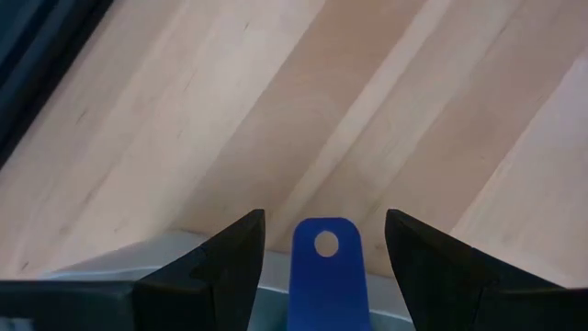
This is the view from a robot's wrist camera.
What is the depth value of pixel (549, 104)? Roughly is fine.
approximately 18 cm
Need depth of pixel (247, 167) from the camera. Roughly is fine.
approximately 18 cm
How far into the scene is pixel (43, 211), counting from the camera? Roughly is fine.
approximately 17 cm
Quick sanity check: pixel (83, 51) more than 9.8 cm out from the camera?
yep
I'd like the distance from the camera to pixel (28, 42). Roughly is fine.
approximately 15 cm
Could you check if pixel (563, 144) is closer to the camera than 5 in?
nope
